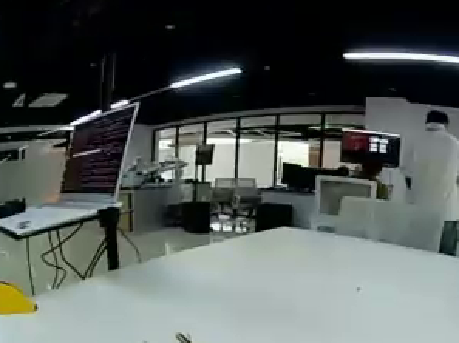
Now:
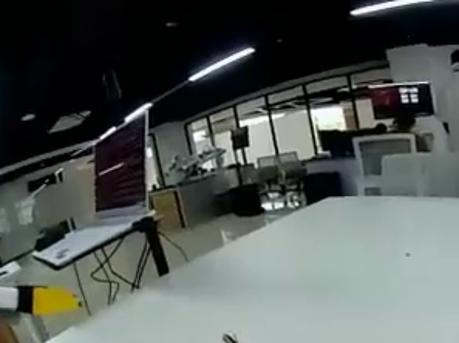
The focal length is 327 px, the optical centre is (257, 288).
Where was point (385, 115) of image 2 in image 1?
[351, 159]
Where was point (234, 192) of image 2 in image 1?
[186, 206]
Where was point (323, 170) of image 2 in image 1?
[278, 202]
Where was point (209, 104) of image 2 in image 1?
[183, 115]
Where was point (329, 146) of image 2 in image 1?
[289, 179]
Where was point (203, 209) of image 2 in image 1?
[152, 217]
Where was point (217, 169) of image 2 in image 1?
[174, 180]
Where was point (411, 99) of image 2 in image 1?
[380, 149]
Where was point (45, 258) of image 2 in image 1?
[5, 226]
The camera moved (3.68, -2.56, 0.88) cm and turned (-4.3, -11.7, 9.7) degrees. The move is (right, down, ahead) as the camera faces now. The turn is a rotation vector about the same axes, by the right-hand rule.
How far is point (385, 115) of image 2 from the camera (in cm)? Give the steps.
Match in image 1: (351, 159)
Lens distortion: too large to triangulate
Estimated depth ≈ 302.6 cm
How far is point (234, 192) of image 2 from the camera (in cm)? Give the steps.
Match in image 1: (186, 206)
Lens distortion: small
Without the rotation = (186, 206) rotated by (4.3, 11.7, -9.7) degrees = (238, 190)
Shift in x = 238 - 234 = 4 px, too small to triangulate
Estimated depth ≈ 524.3 cm
